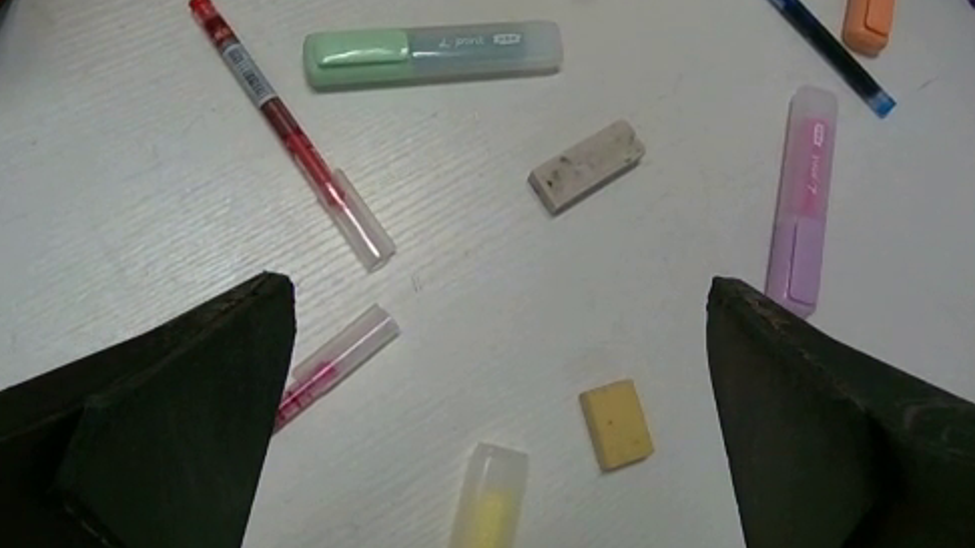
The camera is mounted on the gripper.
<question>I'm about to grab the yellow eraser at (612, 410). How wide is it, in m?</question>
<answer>0.023 meters</answer>
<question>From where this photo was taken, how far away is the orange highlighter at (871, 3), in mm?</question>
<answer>420 millimeters</answer>
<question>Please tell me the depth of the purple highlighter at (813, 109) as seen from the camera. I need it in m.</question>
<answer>0.396 meters</answer>
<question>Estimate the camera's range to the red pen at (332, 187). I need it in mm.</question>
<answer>333 millimeters</answer>
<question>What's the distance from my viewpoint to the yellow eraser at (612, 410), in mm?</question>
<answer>331 millimeters</answer>
